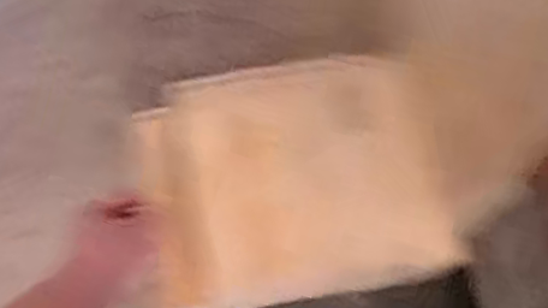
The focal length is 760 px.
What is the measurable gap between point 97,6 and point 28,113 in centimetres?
13.6

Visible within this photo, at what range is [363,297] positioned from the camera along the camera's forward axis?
4.253 ft

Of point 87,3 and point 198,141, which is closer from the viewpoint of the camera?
point 198,141

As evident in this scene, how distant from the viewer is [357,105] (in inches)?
25.77

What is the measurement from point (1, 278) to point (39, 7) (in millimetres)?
295

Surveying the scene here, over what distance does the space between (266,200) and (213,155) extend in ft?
0.194

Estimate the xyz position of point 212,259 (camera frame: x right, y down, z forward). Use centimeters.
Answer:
(-5.3, 8.9, 64.3)

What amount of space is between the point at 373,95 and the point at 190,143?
16.1cm

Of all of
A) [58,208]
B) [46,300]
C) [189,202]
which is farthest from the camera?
[58,208]

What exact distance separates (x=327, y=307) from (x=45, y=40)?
0.695 m

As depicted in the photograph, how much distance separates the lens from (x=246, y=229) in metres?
0.649

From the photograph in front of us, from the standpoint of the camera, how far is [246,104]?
0.650 m

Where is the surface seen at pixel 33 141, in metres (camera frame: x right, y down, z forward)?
(-0.254, -0.013, 0.806)

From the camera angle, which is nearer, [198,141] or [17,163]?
[198,141]

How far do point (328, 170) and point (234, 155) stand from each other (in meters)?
0.081

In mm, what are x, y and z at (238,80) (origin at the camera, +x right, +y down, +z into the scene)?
(-30, -63, 652)

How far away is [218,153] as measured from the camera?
64.3cm

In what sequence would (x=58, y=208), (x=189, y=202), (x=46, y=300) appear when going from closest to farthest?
(x=46, y=300)
(x=189, y=202)
(x=58, y=208)

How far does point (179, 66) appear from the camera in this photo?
836 mm

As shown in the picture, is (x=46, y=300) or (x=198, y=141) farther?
(x=198, y=141)

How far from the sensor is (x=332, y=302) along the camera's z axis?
130.1 centimetres

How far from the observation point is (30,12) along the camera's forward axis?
2.758 feet

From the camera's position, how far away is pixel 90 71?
814 mm
